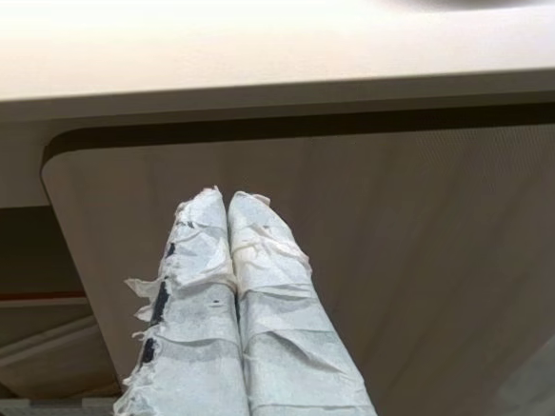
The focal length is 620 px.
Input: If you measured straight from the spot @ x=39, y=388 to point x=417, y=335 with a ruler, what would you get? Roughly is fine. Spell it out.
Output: fifty-five centimetres
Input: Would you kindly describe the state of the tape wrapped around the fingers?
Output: Worn, wrinkled and frayed
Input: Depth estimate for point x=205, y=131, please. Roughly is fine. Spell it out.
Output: thirty-three centimetres
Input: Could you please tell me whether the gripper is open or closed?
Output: Closed, or very nearly so
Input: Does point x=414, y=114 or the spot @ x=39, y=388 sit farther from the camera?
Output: the spot @ x=39, y=388
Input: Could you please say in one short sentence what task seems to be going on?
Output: The gripper seems to be reaching toward a flat brown panel, though the exact task isn't clear.
